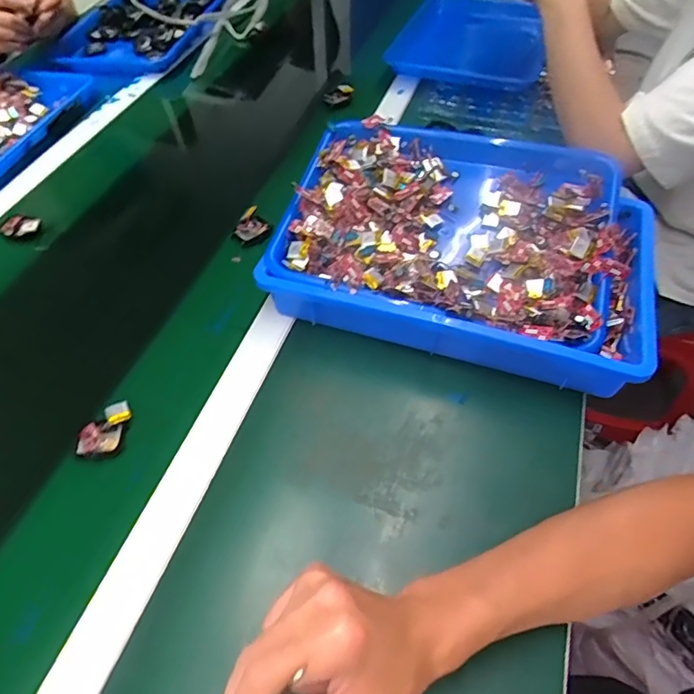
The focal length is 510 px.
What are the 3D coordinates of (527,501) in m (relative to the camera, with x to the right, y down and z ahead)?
(0.151, 0.129, 0.428)

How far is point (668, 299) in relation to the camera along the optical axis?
82.0 cm

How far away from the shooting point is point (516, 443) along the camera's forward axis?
0.461 m

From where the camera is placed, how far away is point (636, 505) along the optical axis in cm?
38.0

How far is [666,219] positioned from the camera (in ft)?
2.457

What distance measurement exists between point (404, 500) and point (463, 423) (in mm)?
94

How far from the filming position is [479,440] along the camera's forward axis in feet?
1.516

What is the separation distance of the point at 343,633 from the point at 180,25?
1067 mm

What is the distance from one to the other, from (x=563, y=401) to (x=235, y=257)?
1.311 feet

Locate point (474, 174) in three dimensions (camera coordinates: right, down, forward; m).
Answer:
(0.149, -0.202, 0.602)

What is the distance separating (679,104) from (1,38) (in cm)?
98.3

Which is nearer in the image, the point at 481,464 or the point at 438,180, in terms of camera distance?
the point at 481,464

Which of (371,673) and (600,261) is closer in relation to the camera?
(371,673)

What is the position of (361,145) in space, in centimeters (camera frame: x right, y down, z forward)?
(1.6, -23.4, 59.5)

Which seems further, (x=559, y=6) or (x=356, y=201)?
(x=559, y=6)

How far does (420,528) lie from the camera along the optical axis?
1.356 ft

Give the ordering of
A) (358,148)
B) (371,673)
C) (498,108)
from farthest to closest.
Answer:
(498,108), (358,148), (371,673)

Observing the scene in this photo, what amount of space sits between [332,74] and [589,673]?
5.532 feet

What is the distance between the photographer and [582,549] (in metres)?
0.358

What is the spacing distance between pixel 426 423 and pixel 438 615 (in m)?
0.182

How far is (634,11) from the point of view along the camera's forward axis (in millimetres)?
826

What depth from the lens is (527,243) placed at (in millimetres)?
522

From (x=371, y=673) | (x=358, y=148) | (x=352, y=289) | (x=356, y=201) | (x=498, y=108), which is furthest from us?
(x=498, y=108)
